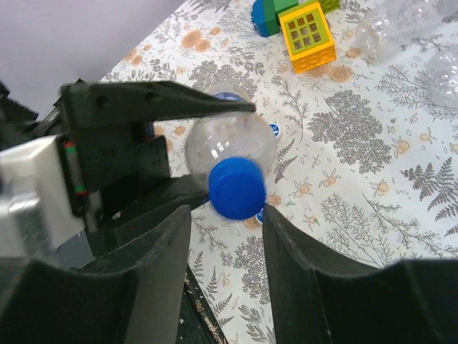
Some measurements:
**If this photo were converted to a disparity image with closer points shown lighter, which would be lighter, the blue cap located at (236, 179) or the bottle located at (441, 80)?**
The blue cap.

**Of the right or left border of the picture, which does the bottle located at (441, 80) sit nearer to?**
Right.

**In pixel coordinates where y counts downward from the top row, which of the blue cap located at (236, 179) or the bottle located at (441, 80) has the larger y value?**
The blue cap.

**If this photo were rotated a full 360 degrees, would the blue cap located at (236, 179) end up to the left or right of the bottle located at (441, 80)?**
Left.

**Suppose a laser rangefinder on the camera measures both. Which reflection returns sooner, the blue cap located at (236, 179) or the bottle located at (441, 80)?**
The blue cap.

